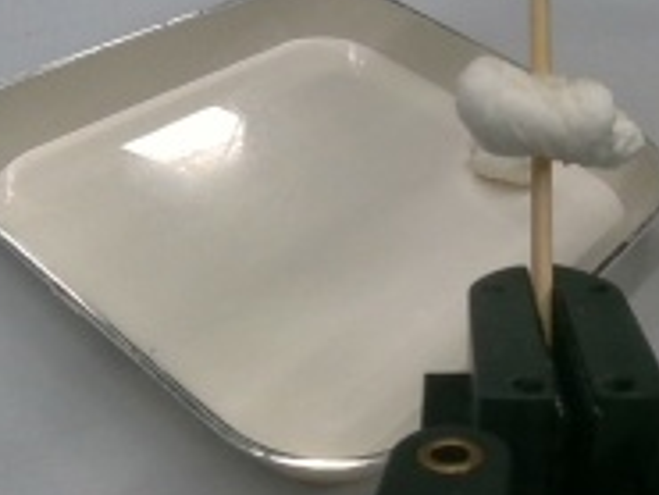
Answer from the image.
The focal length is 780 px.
<question>How far does the shallow white tray @ 40,129 lie from the point of view of this shot?
a: 9 inches
b: 18 inches
c: 72 inches
d: 36 inches</question>
<answer>a</answer>
<question>How far does the point at 333,265 lie from the point of view of this shot?
a: 14 inches
b: 8 inches
c: 4 inches</question>
<answer>b</answer>
<question>How far does the point at 254,201 lie from the point of view of this shot?
a: 2 inches
b: 9 inches
c: 1 inch
d: 5 inches</question>
<answer>b</answer>
<question>How far does the point at 80,275 lie from the point of view of this shot?
a: 33 inches
b: 8 inches
c: 20 inches
d: 12 inches</question>
<answer>b</answer>
